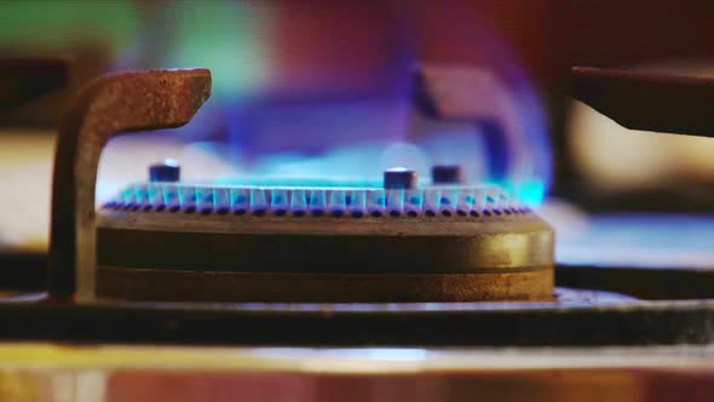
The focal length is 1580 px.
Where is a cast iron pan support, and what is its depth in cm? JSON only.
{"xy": [85, 154], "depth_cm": 28.3}
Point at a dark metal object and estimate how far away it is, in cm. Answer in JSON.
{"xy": [322, 257], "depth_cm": 30.4}
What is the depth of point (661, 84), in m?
0.30
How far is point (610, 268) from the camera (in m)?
0.38
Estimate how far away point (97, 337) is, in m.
0.26
